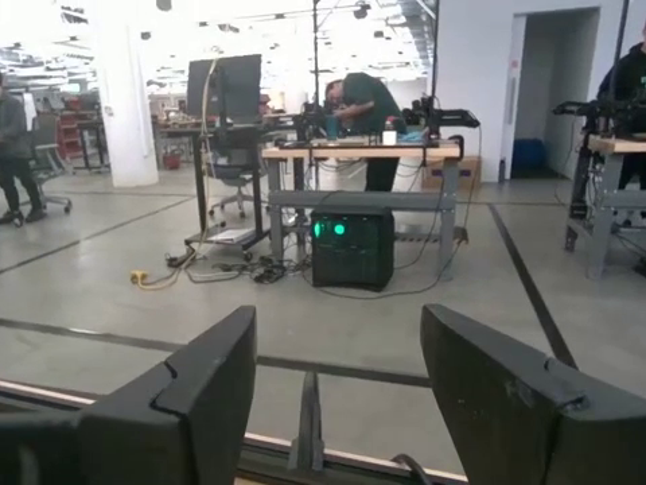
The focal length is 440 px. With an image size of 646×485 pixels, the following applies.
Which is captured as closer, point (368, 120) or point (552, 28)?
point (368, 120)

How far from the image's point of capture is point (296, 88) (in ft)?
15.874

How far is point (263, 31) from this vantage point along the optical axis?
500.0 cm

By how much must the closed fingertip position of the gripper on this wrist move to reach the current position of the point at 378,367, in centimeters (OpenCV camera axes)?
(24.0, 53.3, 184.4)

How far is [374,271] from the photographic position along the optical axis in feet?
9.020

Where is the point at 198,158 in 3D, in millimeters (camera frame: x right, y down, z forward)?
(-963, -648, 3325)

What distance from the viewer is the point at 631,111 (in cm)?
266.8

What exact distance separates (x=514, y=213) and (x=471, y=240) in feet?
3.581

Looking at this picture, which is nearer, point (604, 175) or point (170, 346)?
point (170, 346)

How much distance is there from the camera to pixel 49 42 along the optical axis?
4983 millimetres

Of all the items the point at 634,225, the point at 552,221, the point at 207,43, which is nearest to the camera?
the point at 634,225

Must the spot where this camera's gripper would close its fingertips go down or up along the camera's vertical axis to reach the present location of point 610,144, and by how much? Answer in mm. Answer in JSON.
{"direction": "up", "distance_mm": 537}

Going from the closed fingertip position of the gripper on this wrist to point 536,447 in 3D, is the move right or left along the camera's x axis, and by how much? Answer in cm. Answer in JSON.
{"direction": "right", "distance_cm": 2.7}

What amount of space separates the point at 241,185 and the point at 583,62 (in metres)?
4.395

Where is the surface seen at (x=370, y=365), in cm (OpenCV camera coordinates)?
(21.0, 54.9, 196.5)

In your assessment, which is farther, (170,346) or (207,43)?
(207,43)

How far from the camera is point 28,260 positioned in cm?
327.8

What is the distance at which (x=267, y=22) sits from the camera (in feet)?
16.234

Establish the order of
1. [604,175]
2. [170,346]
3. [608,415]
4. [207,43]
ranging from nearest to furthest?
[608,415] < [170,346] < [604,175] < [207,43]

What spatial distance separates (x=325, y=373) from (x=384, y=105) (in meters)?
1.911

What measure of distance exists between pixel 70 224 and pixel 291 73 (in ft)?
9.398

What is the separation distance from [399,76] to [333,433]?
13.008 feet

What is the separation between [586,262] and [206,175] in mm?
2979

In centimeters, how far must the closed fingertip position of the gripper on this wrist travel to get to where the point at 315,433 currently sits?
22.9

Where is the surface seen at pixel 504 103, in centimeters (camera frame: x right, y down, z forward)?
(221.8, -171.5, 551.2)

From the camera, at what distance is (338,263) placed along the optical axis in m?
2.797

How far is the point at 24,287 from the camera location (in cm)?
282.0
